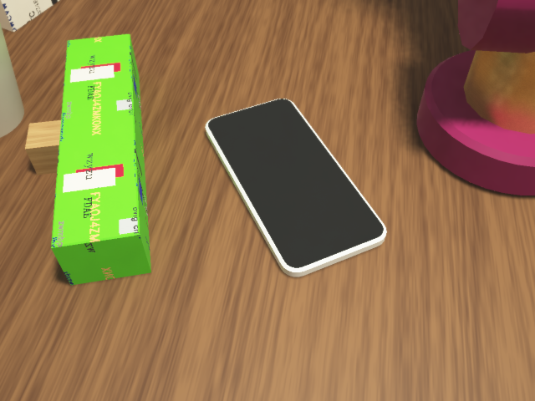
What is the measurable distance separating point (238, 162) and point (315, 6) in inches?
8.81

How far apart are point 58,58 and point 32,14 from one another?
0.238ft

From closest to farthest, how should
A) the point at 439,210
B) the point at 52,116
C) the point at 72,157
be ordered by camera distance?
1. the point at 72,157
2. the point at 439,210
3. the point at 52,116

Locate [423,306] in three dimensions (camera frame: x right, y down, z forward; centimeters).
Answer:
(8.9, 6.1, 31.3)

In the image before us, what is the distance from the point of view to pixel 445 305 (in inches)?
12.32

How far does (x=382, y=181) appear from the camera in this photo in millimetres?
374

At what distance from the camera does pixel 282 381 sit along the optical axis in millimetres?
284

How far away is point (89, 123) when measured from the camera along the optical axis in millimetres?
354

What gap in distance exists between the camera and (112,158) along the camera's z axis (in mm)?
334

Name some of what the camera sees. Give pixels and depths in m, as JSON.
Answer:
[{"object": "box", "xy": [101, 165], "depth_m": 0.330}, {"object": "cube", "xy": [43, 146], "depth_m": 0.361}]

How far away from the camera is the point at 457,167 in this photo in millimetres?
368

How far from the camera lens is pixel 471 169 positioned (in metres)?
0.361

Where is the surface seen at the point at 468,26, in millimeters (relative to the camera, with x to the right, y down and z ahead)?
(121, -105, 327)

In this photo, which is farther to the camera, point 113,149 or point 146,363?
point 113,149

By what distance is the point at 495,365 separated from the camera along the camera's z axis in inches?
11.41

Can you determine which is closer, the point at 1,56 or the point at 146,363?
the point at 146,363

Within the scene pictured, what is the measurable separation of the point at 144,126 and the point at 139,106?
1.5cm

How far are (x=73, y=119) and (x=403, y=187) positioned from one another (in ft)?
0.736
